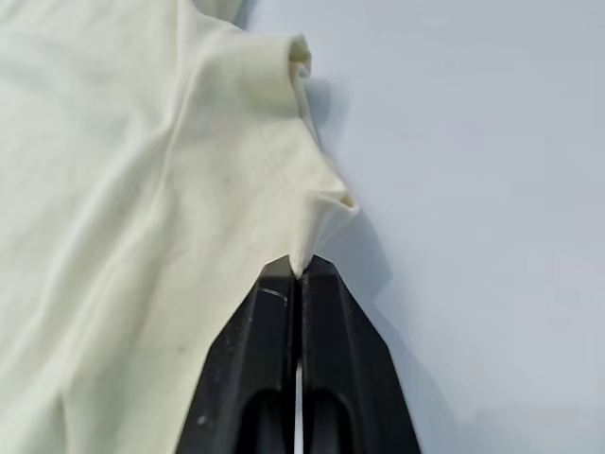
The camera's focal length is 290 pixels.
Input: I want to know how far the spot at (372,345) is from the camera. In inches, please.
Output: 2.5 in
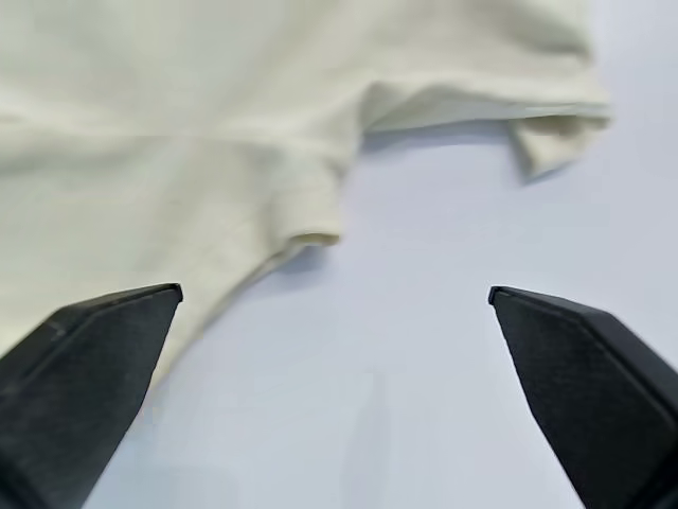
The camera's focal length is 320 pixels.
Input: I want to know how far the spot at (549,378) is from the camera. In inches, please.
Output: 2.8 in
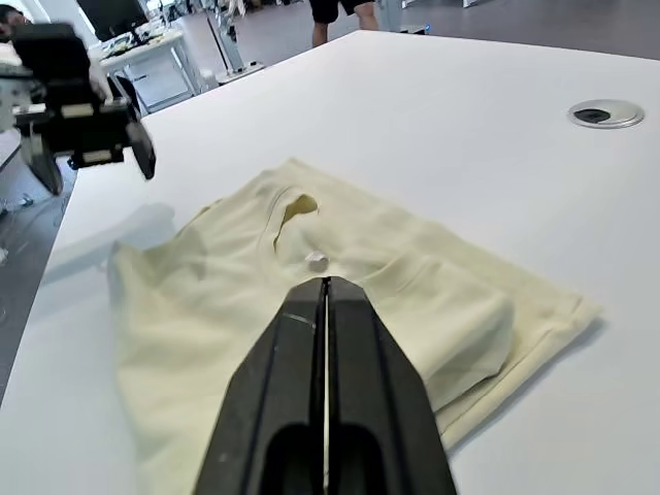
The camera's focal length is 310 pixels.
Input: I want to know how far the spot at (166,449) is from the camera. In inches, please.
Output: 6.4 in
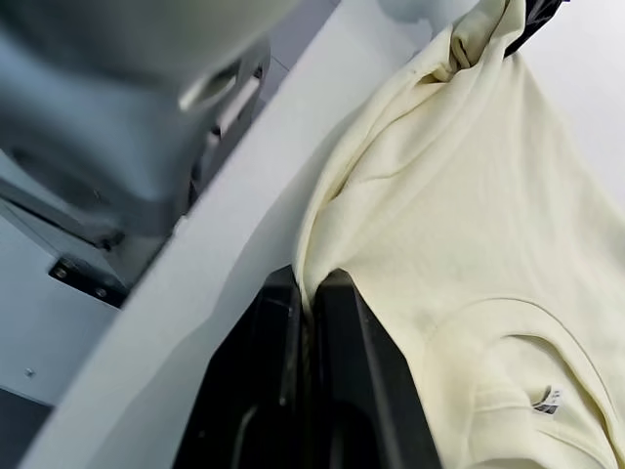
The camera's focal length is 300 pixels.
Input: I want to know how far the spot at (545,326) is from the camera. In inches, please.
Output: 5.4 in
